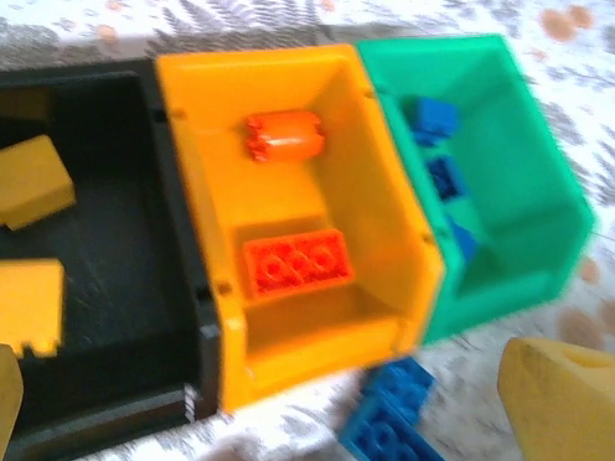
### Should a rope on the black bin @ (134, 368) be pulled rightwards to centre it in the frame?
yes

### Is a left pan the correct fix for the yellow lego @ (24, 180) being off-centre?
yes

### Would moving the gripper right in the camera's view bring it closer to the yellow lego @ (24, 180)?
no

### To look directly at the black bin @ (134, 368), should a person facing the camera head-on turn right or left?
right

